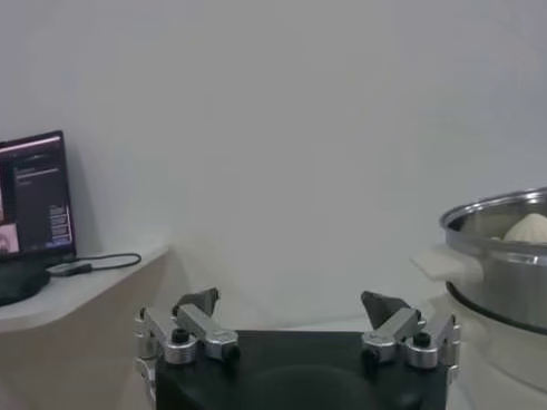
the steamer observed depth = 27.8 cm
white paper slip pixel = white paper slip not visible
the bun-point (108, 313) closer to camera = the bun
